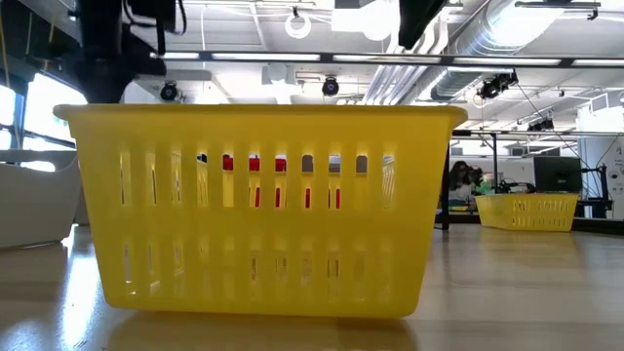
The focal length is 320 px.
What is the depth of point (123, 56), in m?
0.441
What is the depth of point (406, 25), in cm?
43.7
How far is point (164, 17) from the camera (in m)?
0.485
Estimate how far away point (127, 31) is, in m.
0.487
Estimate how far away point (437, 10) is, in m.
0.463
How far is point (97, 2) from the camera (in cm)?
43.7
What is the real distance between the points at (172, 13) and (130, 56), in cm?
9.9
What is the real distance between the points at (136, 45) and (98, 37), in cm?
6.3
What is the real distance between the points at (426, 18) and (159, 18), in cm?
40.2
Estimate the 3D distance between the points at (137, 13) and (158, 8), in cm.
3.2
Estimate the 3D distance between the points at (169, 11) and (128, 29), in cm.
7.3
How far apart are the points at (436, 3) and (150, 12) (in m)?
0.419
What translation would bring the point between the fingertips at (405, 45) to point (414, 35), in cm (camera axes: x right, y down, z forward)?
1.6, -1.7, 0.6
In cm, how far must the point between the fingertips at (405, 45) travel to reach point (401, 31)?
3.0
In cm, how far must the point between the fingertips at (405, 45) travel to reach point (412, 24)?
3.9
